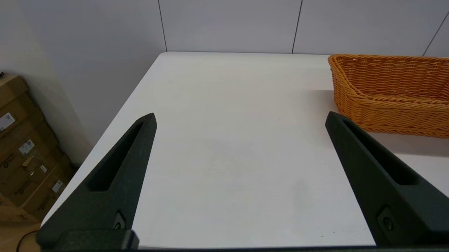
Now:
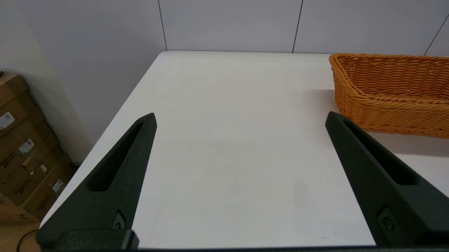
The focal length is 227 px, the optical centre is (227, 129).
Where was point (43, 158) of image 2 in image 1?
[43, 158]
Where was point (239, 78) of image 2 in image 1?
[238, 79]
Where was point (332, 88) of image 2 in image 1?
[331, 88]
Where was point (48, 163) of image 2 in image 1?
[48, 164]
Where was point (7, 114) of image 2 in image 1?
[8, 114]
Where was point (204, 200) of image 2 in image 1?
[204, 200]
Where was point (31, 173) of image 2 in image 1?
[31, 173]
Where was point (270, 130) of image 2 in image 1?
[270, 130]
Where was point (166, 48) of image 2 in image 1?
[166, 49]
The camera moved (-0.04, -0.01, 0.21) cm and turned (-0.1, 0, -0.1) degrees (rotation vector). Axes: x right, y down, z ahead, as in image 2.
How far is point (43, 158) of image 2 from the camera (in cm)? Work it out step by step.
Same point in image 1: (43, 158)
Lens distortion: small
With the camera's turn undone = (43, 158) rotated by (0.1, 0, 0.1) degrees = (43, 157)
Shift in y = 157 - 158 = -1 px, too small to triangulate
Depth by eye ≈ 101.5 cm
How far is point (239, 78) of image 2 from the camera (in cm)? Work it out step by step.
Same point in image 1: (238, 79)
Lens distortion: small
With the camera's turn undone = (238, 79) rotated by (0.1, 0, 0.1) degrees = (238, 79)
Shift in x = 238 - 239 = -1 px, too small to triangulate
Depth by eye ≈ 58.1 cm
